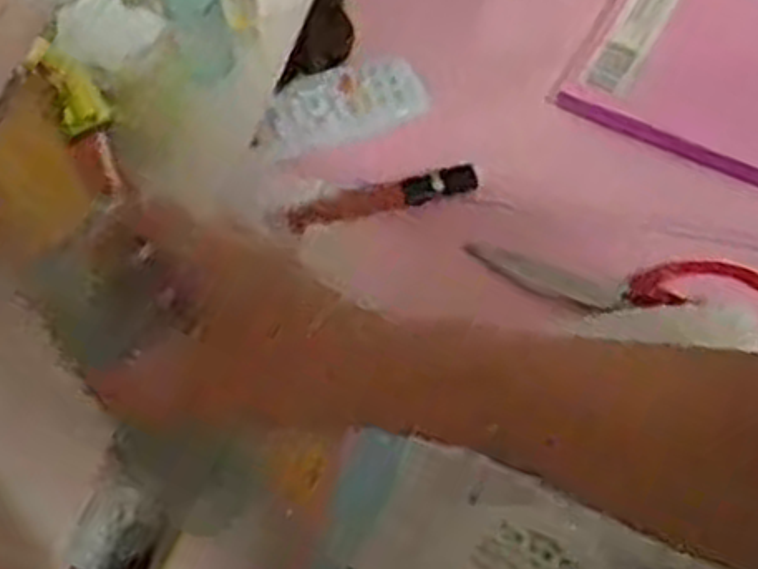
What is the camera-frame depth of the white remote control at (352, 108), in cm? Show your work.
Edge pixels: (253, 143), (427, 89)
Real size parallel to the image plane: about 11.1 cm
Apparent size = sqrt((427 - 253)^2 + (143 - 89)^2) = 182 px
Focal length: about 1240 px
Distance from the camera = focal length * real size / apparent size = 1240 * 11.1 / 182 = 75.6 cm
